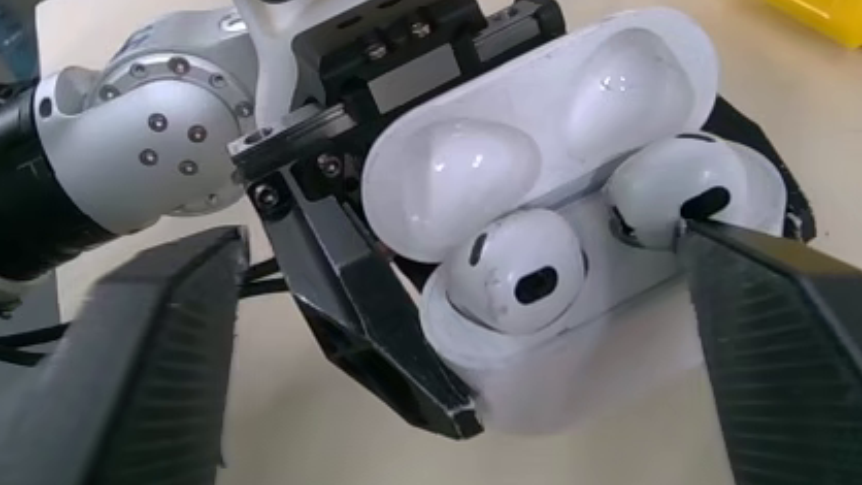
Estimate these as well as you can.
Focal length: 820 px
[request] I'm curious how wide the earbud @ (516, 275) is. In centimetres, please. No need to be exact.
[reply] Around 2 centimetres
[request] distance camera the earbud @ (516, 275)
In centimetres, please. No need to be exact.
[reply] Around 11 centimetres
